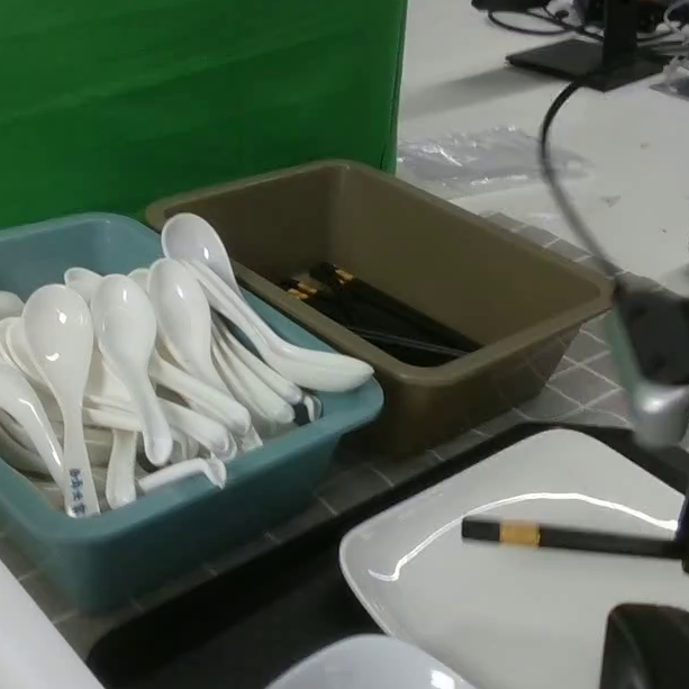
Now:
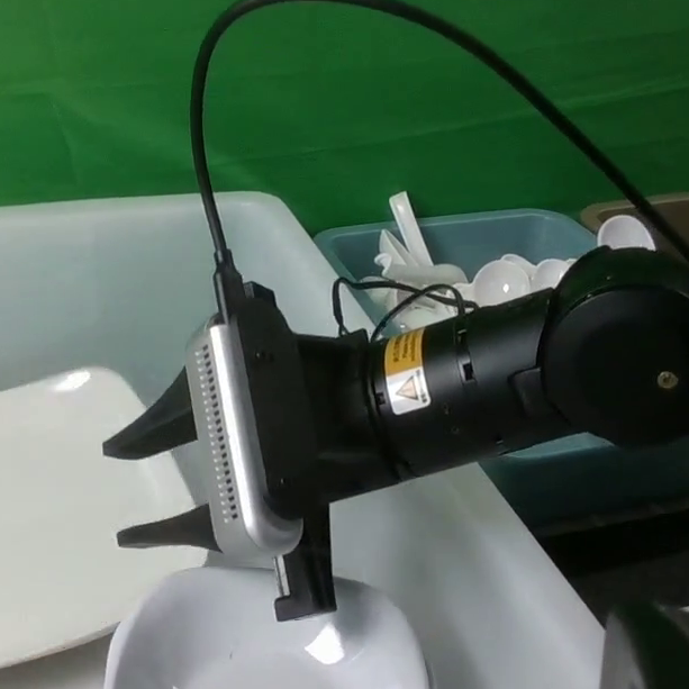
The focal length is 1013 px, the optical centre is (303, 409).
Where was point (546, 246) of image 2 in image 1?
[114, 255]
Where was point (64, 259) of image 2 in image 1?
out of view
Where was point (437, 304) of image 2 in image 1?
out of view
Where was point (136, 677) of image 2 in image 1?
out of view
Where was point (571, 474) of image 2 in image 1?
[166, 528]
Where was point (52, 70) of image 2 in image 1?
out of view
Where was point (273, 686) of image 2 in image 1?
out of view
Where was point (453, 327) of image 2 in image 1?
moved
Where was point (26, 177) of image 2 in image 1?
out of view
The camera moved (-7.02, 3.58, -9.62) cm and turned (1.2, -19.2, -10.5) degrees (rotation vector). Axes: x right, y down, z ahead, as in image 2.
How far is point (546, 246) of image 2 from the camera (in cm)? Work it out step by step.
Match in image 1: (114, 255)
Lens distortion: small
With the camera's turn undone = (114, 255) rotated by (-1.2, 19.2, 10.5) degrees = (484, 276)
Disparity in x = 484 - 546 = -62 px
Pixels from centre = 484 - 303 = 181 px
Depth = (focal length * move right - pixels from centre * move ahead) / disparity = (1013 * (-7.02) - 181 * (-9.62)) / (-62) = (-7111.26 - (-1741.22)) / (-62) = -5370.04 / (-62) = 86.6 cm
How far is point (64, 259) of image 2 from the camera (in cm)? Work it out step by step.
Match in image 1: out of view, so can't triangulate
Estimated depth ~ 69.3 cm
